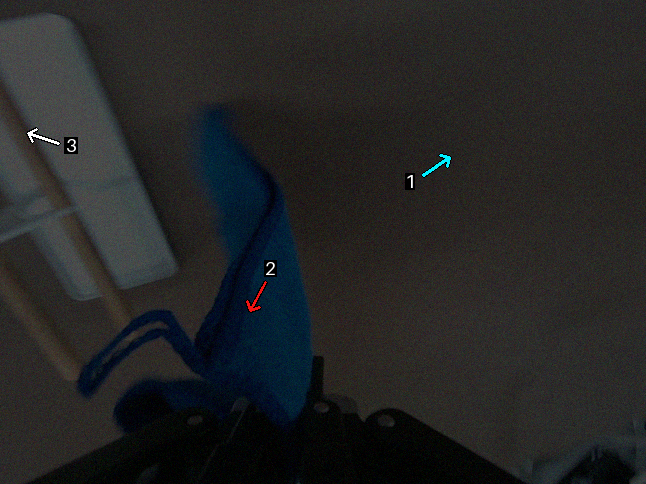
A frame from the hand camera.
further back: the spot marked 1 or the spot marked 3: spot marked 1
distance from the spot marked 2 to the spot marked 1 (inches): 14
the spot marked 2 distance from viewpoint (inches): 6
